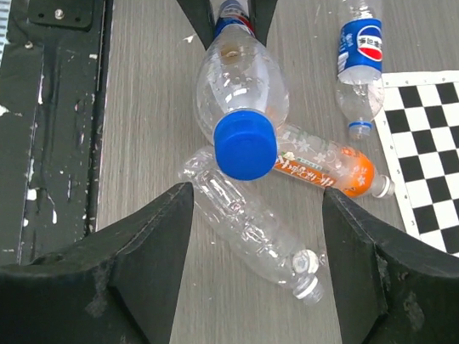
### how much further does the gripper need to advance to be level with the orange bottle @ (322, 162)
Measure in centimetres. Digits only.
18.2

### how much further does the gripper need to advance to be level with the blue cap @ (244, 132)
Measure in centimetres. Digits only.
3.3

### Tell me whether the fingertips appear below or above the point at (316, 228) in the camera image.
above

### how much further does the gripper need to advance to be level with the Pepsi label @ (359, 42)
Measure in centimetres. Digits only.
35.5

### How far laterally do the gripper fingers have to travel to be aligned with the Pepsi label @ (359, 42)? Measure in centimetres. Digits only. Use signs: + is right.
13.5

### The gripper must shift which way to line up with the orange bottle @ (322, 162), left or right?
right

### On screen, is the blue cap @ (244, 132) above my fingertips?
yes

